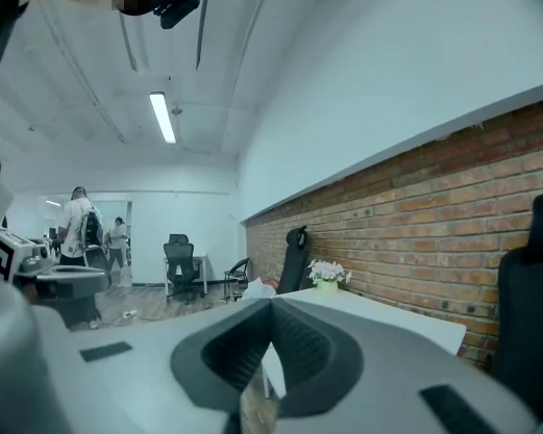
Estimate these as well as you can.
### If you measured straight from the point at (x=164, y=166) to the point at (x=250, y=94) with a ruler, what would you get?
About 2.66 metres

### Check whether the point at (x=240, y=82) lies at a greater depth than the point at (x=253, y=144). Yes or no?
No

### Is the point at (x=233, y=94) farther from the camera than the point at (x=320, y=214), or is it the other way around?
The point at (x=233, y=94)

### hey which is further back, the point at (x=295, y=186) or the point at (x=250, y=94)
The point at (x=250, y=94)

